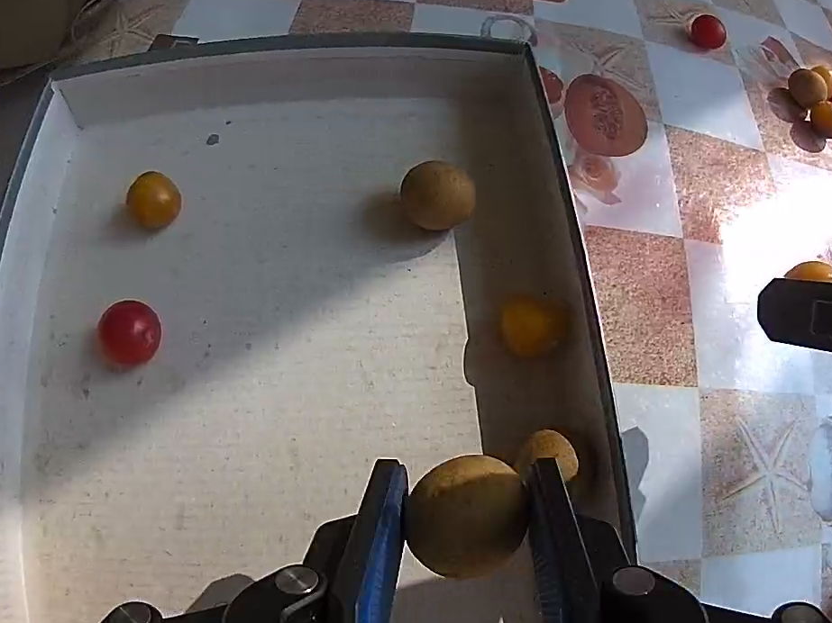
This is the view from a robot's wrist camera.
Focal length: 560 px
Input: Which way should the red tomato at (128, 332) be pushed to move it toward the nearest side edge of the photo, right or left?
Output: left
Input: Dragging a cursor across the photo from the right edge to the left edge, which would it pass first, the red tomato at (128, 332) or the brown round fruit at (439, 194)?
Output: the brown round fruit
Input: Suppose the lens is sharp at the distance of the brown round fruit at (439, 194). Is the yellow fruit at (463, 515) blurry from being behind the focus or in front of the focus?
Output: in front of the focus
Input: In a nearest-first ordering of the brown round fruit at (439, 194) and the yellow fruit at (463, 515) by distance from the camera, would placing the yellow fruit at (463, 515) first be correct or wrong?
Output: correct
